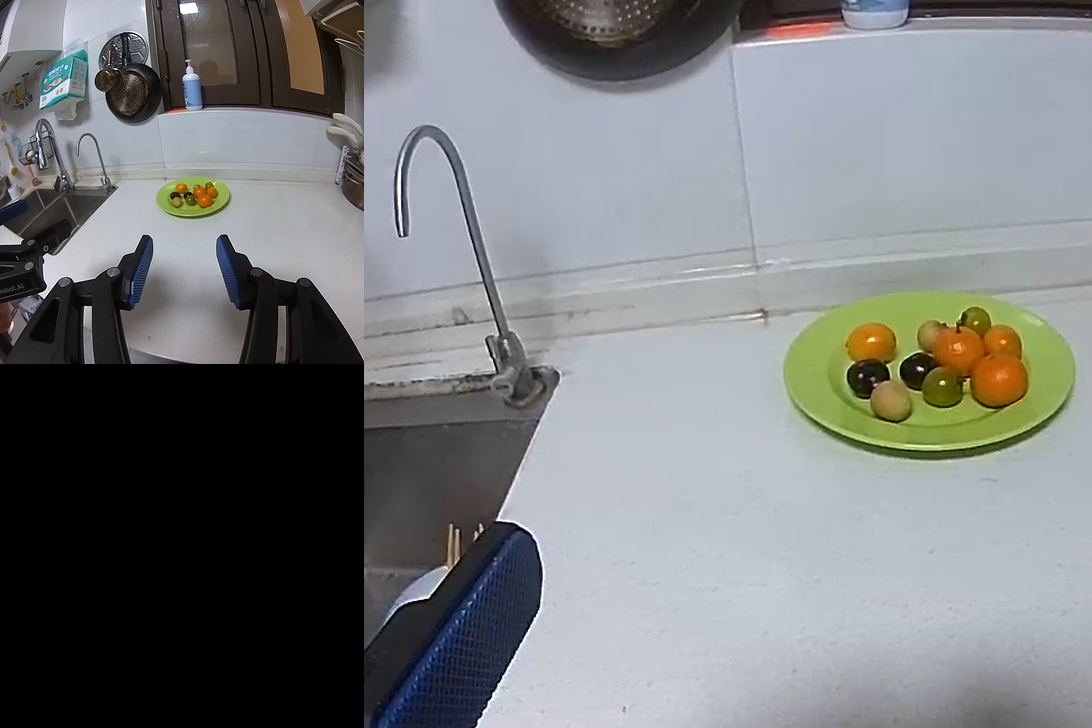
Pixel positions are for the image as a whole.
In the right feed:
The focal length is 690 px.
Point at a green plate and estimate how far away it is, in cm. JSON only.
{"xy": [1029, 418], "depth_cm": 44.1}
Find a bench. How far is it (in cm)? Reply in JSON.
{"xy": [833, 637], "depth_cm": 32.5}
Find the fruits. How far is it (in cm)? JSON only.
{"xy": [939, 364], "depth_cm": 50.5}
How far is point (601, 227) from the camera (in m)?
0.602
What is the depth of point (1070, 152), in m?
0.591
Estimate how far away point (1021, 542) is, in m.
0.371
